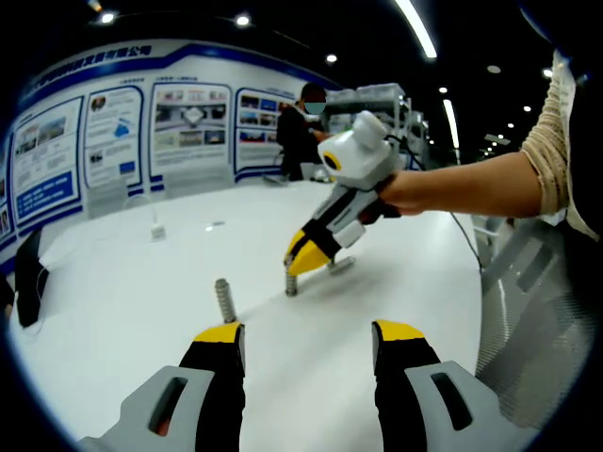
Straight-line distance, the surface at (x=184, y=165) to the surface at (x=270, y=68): 174 centimetres.
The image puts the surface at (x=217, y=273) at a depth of 29 centimetres.
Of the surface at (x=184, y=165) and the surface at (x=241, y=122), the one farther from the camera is the surface at (x=241, y=122).
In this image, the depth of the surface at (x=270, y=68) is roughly 203 centimetres.
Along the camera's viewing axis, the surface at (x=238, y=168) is 223 centimetres out.
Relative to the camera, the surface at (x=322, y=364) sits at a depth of 15 centimetres.
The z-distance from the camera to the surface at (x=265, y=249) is 38 centimetres.
